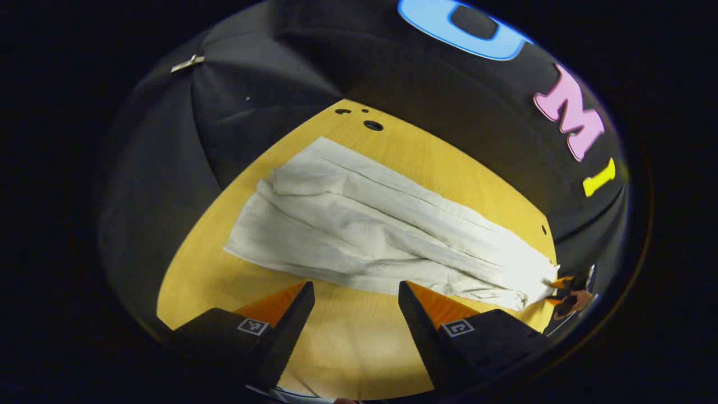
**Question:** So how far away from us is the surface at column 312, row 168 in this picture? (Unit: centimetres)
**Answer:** 26.5

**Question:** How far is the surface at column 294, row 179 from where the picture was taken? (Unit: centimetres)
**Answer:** 23.7

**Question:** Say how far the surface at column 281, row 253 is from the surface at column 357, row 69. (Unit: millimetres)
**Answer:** 558

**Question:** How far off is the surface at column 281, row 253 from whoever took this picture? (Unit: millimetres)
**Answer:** 184

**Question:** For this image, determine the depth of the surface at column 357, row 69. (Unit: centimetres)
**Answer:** 38.2

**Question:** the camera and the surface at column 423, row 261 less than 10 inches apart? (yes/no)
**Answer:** yes

